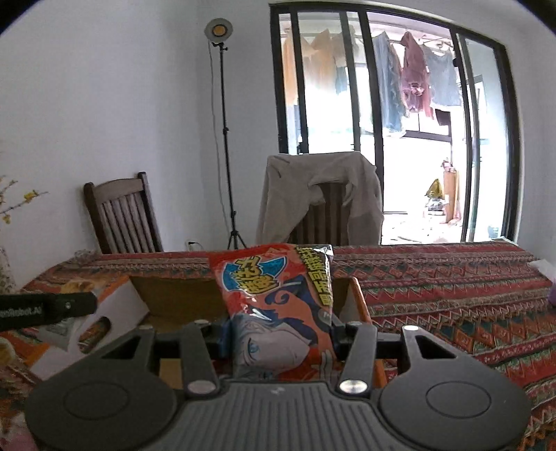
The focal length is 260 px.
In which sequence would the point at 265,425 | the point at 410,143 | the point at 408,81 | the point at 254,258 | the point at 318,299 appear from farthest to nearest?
the point at 410,143 → the point at 408,81 → the point at 254,258 → the point at 318,299 → the point at 265,425

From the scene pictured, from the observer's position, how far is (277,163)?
3.557 feet

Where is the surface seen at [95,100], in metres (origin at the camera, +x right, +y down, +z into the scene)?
(-0.711, -0.585, 0.683)

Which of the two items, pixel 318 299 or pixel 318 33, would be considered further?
pixel 318 33

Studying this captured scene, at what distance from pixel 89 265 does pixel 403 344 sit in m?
0.762

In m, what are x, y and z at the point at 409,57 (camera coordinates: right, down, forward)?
(1.353, -2.007, 1.849)

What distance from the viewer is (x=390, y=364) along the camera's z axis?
247 mm

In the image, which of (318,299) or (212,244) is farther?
(212,244)

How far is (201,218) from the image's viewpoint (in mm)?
1833

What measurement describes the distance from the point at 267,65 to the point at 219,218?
1.249 m

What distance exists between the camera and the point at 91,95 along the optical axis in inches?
25.68

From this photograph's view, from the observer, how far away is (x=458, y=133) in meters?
2.736

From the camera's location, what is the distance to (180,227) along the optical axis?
1.510 metres

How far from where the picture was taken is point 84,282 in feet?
1.579

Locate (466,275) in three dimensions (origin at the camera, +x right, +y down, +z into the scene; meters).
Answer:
(0.366, 0.049, 0.405)

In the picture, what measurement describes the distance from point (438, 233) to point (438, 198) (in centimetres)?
68.8

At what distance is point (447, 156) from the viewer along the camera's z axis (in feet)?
10.092

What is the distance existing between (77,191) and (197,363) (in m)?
0.940

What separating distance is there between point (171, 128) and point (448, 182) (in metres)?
3.619

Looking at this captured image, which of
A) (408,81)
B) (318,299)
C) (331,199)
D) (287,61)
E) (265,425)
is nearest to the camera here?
(265,425)

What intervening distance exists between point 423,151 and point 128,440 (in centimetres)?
393.0

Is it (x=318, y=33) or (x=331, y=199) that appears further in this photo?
(x=318, y=33)

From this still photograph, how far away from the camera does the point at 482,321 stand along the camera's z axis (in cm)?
27.5
